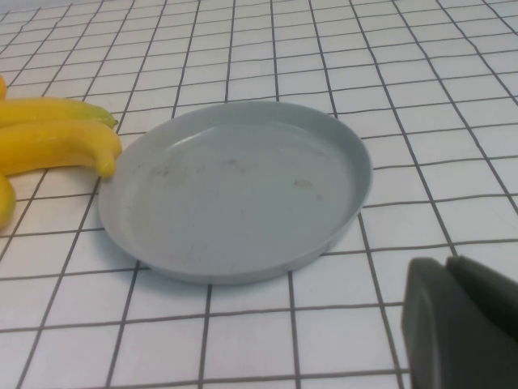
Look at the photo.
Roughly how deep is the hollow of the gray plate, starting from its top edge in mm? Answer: 15
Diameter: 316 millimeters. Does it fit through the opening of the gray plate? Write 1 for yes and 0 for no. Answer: 0
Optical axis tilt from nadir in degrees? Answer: 50
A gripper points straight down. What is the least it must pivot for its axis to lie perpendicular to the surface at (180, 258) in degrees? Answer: 2
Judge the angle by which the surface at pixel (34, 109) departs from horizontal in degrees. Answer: 17
